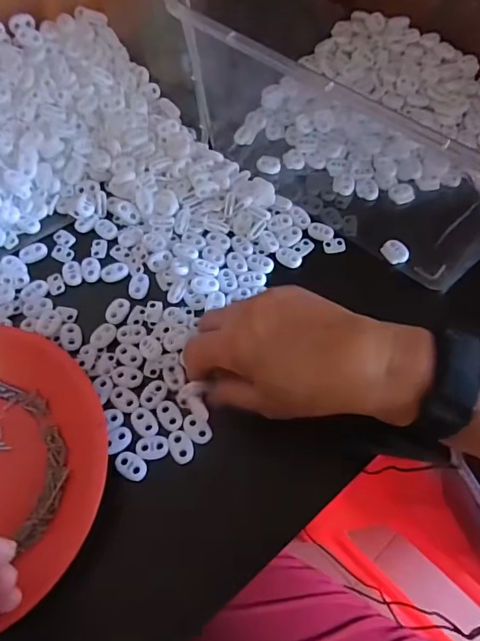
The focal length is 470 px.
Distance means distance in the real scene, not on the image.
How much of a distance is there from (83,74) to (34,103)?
0.052 meters

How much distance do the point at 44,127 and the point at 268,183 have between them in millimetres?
202

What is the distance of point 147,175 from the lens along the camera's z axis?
411mm

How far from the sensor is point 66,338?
1.179ft

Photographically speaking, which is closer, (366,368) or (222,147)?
(366,368)

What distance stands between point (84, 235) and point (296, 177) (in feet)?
0.638

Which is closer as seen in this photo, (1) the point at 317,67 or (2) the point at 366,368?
(2) the point at 366,368

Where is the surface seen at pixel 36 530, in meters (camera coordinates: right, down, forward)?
(-0.129, 0.132, 0.296)

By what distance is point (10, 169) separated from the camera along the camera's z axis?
402 mm

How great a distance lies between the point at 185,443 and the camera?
0.323 meters

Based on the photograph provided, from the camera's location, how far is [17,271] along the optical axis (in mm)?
385

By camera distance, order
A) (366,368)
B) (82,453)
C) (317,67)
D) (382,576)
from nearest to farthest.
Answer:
1. (366,368)
2. (82,453)
3. (317,67)
4. (382,576)

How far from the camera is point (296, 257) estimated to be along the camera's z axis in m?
0.394

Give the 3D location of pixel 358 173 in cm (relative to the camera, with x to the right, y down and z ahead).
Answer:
(10.9, -13.5, 43.2)

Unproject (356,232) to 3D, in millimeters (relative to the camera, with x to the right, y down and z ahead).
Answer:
(101, -77, 408)

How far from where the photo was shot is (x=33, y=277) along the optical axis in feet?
1.269

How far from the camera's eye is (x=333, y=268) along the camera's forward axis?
407mm

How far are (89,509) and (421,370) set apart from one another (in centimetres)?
21.2

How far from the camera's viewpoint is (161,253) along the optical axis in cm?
39.2

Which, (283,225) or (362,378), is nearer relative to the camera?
(362,378)

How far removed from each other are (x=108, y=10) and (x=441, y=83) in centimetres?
33.0

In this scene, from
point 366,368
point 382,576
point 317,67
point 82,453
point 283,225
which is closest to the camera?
point 366,368

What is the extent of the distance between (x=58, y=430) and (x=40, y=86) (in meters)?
0.299
